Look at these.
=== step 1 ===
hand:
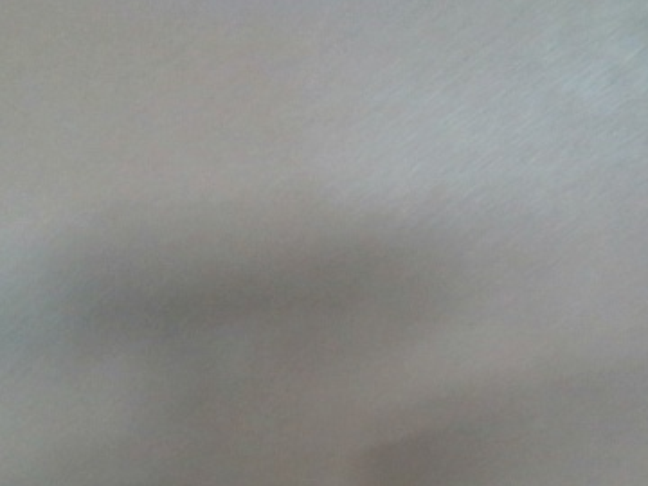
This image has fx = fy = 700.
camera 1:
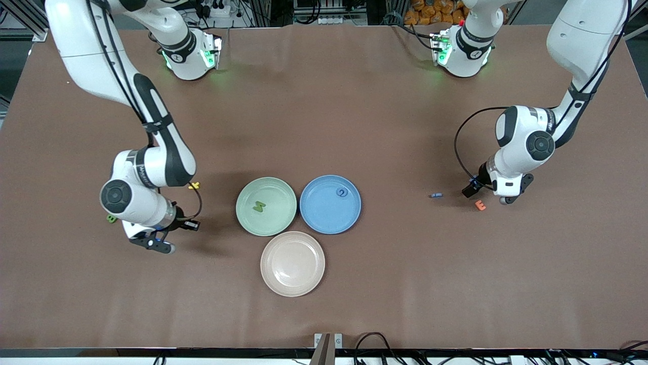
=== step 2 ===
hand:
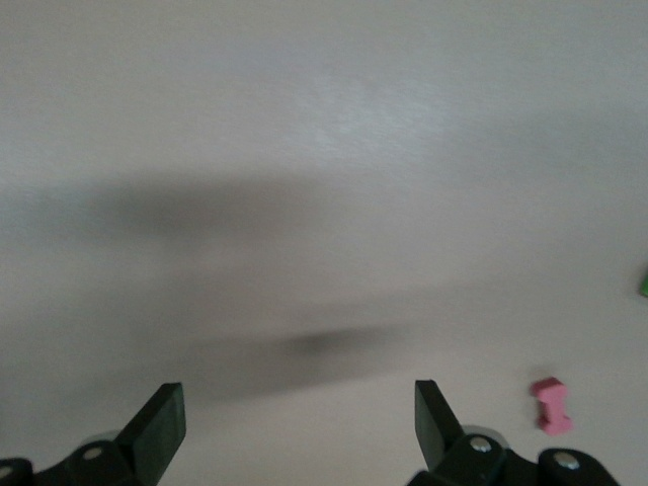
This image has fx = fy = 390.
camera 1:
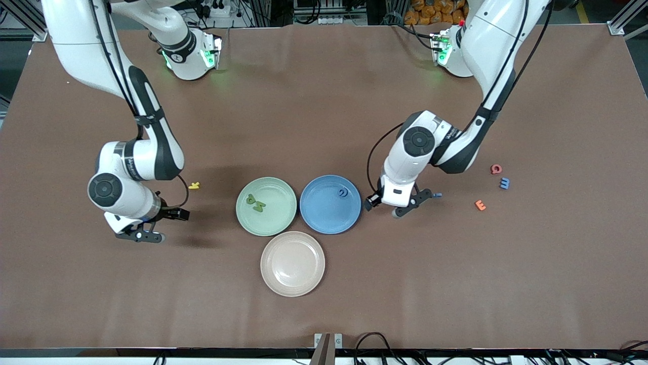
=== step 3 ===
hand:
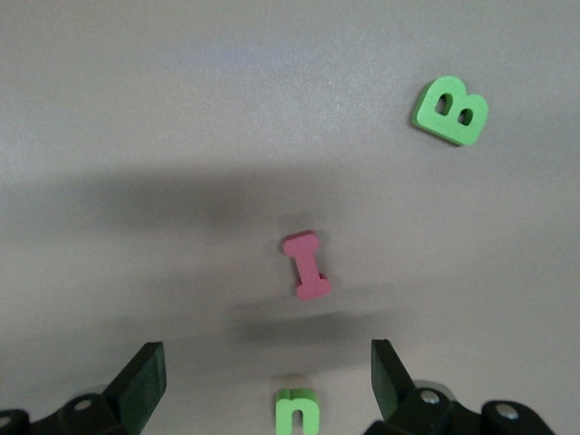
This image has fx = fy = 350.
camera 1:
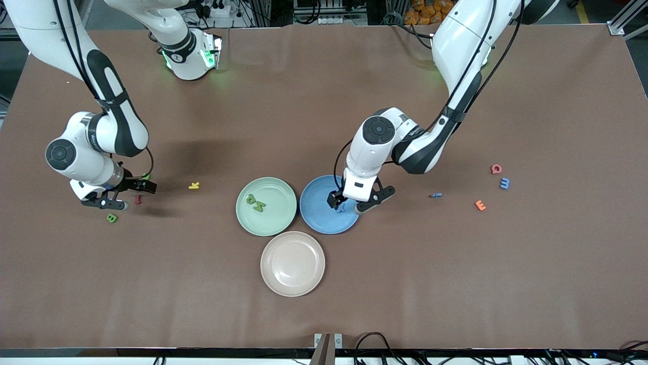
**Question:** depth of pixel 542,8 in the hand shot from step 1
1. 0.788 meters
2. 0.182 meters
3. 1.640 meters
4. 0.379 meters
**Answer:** 2

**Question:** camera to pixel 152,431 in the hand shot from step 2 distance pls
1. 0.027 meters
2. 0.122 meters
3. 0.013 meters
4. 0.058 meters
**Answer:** 2

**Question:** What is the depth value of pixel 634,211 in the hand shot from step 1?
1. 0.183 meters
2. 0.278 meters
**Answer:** 1

